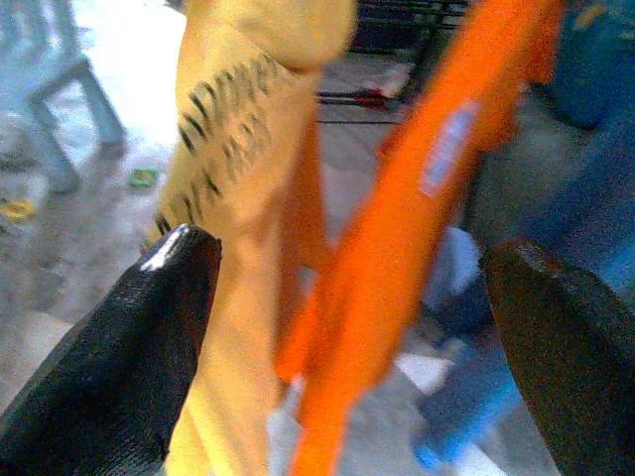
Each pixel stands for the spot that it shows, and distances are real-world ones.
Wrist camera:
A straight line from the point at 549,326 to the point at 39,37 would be 1.402 m long.
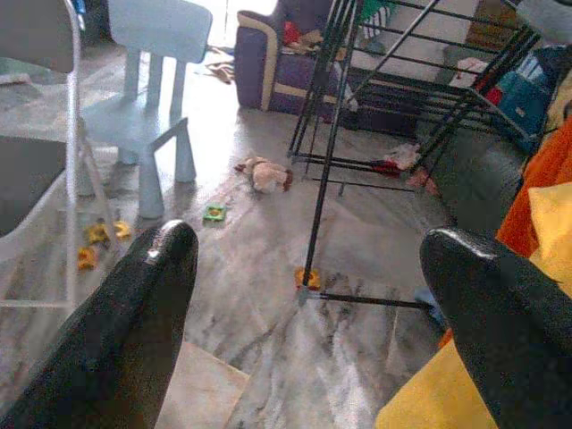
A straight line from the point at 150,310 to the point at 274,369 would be 0.876 m long.
